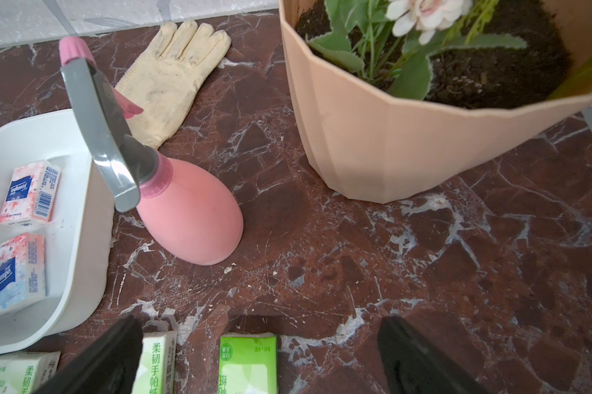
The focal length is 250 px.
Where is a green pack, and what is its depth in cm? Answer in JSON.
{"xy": [246, 362], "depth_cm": 22.0}
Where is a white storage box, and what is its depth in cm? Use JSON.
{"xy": [68, 305], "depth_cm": 23.1}
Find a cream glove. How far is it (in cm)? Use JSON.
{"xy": [162, 81], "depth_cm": 39.2}
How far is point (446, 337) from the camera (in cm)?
23.0
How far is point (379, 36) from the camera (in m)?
0.158
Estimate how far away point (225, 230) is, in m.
0.242
